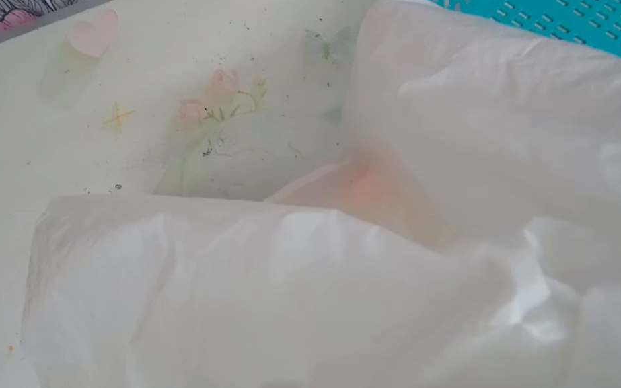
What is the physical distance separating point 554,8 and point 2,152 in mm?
497

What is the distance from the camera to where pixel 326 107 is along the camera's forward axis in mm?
383

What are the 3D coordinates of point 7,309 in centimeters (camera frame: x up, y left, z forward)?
(-9.0, 24.8, 39.0)

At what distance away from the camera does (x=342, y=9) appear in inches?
16.17

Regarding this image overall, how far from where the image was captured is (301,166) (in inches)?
14.56

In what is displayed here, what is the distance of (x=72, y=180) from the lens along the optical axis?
1.362ft

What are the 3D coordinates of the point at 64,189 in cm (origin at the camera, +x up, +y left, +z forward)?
(0.2, 21.3, 41.5)

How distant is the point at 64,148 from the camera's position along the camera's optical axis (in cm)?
42.8

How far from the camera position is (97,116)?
1.414ft

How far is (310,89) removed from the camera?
39.2cm

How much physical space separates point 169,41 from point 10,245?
0.715ft

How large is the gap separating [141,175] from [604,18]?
1.307ft

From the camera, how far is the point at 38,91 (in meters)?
0.454

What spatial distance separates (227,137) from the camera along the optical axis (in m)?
0.395

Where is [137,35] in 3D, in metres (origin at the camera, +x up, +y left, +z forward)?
(0.139, 0.162, 0.450)

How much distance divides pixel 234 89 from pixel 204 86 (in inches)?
1.15
